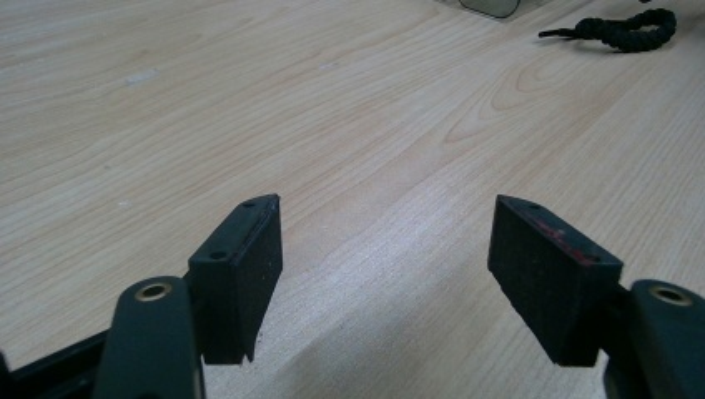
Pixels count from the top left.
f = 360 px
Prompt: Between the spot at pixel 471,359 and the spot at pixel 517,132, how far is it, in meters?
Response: ~0.132 meters

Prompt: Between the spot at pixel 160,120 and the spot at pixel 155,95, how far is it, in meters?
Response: ~0.029 meters

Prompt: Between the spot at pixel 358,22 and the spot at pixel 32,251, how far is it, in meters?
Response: ~0.269 meters

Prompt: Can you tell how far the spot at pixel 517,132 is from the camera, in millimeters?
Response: Depth: 198 millimeters.

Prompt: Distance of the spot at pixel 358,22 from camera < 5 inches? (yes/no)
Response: no

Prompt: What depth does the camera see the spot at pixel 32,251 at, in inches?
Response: 5.6 inches or so.

